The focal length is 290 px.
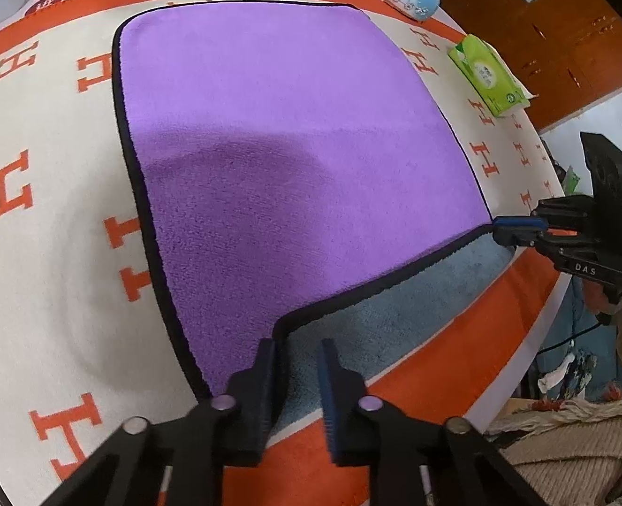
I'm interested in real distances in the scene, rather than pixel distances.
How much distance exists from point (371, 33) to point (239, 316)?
32.3 centimetres

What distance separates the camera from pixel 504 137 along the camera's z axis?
35.5cm

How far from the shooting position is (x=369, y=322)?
0.541ft

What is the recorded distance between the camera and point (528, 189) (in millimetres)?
344

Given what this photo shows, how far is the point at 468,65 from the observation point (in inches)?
13.40

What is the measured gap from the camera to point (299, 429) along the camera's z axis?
13.5 cm

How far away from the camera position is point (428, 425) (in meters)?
0.07

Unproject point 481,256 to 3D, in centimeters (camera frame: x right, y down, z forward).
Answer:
(15.2, 0.0, 22.6)

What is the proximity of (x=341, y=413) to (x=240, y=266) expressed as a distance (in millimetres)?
89

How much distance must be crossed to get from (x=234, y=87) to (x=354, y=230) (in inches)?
4.85

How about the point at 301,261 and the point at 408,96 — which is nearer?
the point at 301,261

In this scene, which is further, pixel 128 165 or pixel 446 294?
pixel 446 294

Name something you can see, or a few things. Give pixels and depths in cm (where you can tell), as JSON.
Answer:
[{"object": "tablecloth", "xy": [35, 249]}, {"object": "grey underside", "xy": [387, 313], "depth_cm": 17.2}, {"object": "green tissue pack", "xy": [487, 74], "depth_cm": 32.3}, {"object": "purple towel", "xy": [293, 155], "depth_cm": 16.9}]

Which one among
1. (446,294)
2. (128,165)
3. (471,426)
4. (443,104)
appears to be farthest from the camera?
(443,104)

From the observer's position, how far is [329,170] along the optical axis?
0.582 feet

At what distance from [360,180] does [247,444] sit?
166mm

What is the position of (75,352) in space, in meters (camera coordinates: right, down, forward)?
(-0.113, 0.046, 0.099)

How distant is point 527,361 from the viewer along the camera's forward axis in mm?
247
